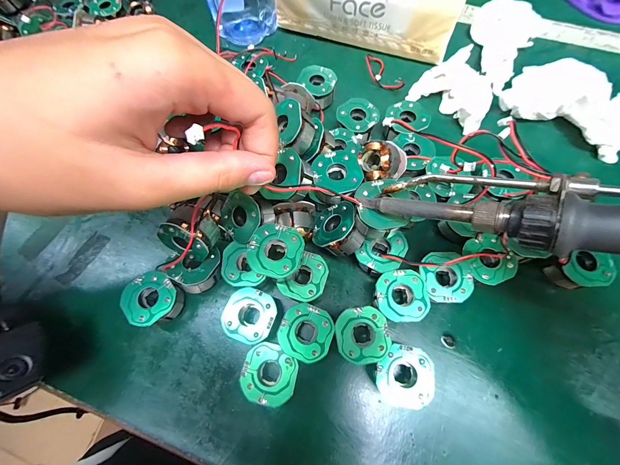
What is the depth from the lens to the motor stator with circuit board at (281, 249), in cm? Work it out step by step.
Edges: (246, 251), (303, 251)
Real size parallel to the image plane: about 3.4 cm
Size in the image = 303 - 246 = 57 px
Focal length: about 280 px
Distance from the camera = focal length * real size / size in the image = 280 * 3.4 / 57 = 16.7 cm
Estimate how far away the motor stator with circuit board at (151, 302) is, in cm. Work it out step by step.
Edges: (119, 298), (184, 298)
Real size parallel to the image plane: about 4.1 cm
Size in the image = 184 - 119 = 65 px
Distance from the camera = focal length * real size / size in the image = 280 * 4.1 / 65 = 17.7 cm
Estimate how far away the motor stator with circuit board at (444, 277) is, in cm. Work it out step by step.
Edges: (420, 276), (472, 276)
Real size parallel to the image plane: about 3.3 cm
Size in the image = 472 - 420 = 52 px
Distance from the camera = focal length * real size / size in the image = 280 * 3.3 / 52 = 17.8 cm
